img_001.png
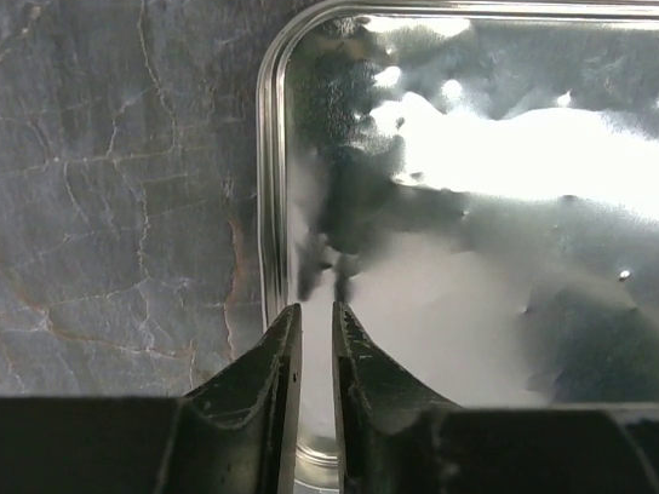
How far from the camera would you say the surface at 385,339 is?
~16.5 cm

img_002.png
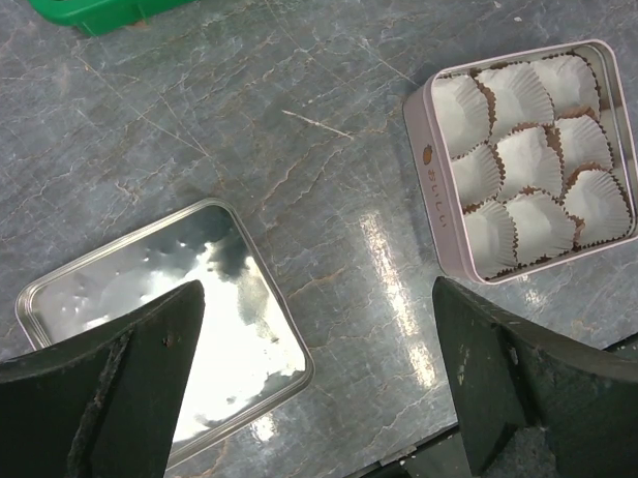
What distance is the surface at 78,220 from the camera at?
~32.6 cm

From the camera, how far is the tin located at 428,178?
~36.2 cm

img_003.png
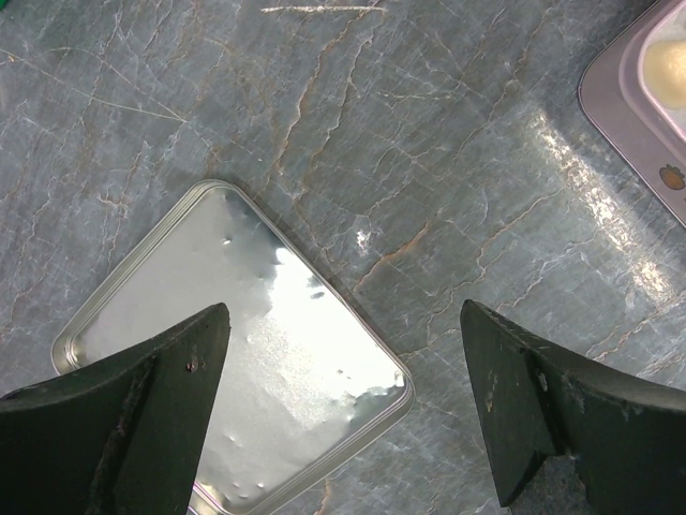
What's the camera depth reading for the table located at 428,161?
~23.0 cm

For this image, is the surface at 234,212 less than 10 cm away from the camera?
no

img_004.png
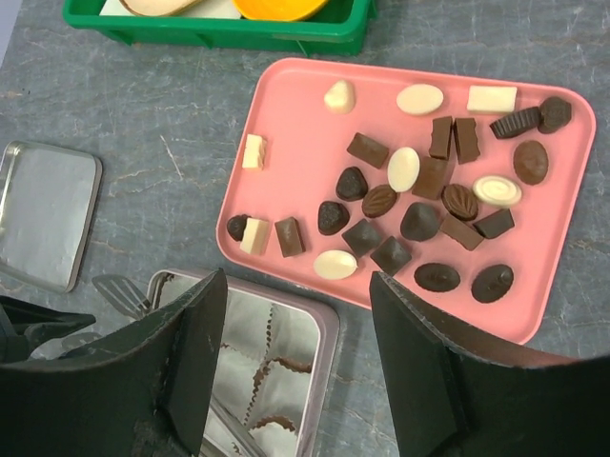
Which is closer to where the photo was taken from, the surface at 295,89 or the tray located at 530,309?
the tray located at 530,309

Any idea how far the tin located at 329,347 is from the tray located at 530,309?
~16.7 cm

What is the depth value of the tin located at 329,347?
~32.7 cm

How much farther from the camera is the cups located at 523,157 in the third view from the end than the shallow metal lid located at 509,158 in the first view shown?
24.9 cm

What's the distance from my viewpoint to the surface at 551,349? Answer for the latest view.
~29.4 cm

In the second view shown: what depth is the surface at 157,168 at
~33.7 cm

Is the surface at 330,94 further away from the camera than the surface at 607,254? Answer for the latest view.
yes

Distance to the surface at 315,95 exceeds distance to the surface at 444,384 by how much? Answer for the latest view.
~30.5 cm

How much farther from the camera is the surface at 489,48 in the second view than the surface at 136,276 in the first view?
24.1 cm

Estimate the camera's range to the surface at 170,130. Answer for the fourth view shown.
~44.4 cm

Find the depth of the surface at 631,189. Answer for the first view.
~13.6 cm

